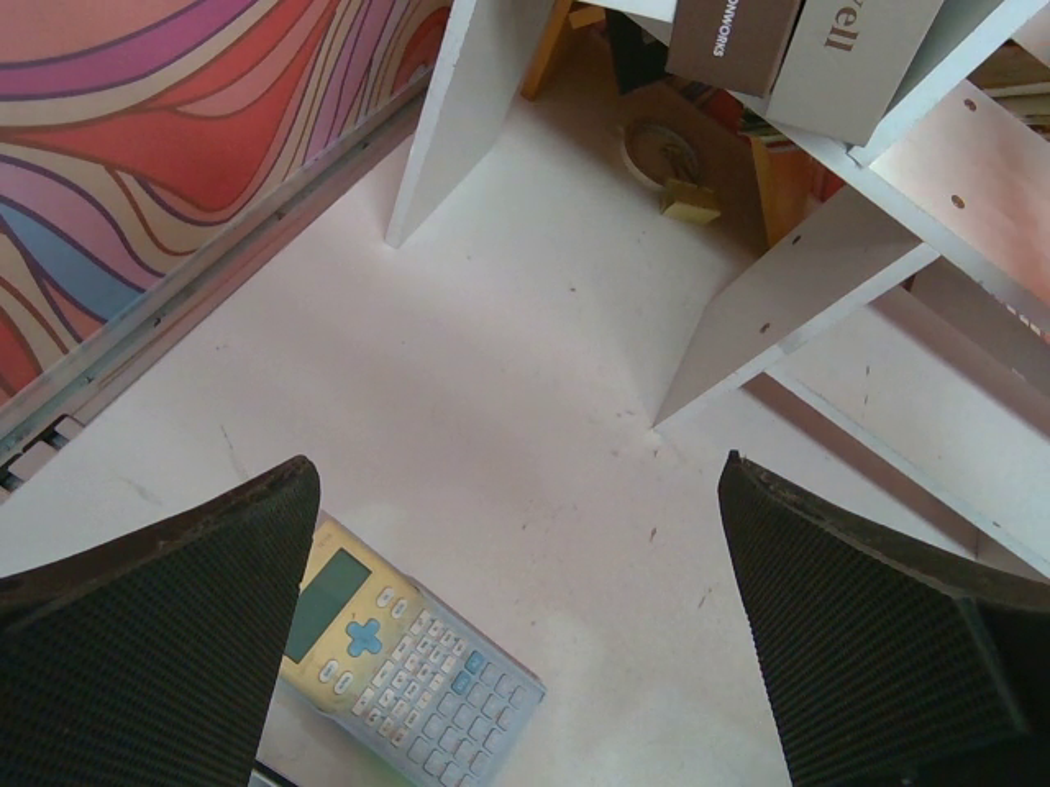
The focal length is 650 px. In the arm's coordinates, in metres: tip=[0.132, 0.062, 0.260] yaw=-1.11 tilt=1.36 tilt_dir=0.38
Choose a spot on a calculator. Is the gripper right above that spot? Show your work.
Calculator: at (384, 659)
Spot straight below the gripper: (358, 613)
Offset right in the image: about 0.016 m
Offset up in the image: about -0.024 m
Image right, in the arm's axes = (cos(yaw), sin(yaw)) = (cos(-1.11), sin(-1.11)) = (0.445, -0.896)
Image up, in the arm's axes = (-sin(yaw), cos(yaw)) = (0.896, 0.445)
Move = offset right * image right + offset up * image up = 0.016 * (0.445, -0.896) + (-0.024) * (0.896, 0.445) = (-0.014, -0.025) m
Target = tip + move = (0.132, 0.062) + (-0.014, -0.025) = (0.118, 0.037) m
Distance to move = sqrt((-0.014)^2 + (-0.025)^2) = 0.029 m
Lined up (within 0.02 m)? 0.029 >= 0.02, so no
